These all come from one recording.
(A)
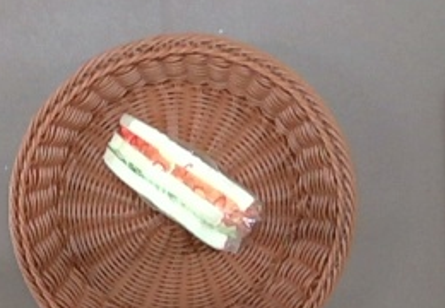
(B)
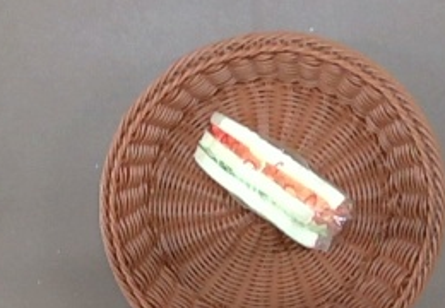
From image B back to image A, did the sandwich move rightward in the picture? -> no
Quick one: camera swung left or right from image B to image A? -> right
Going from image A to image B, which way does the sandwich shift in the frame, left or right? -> right
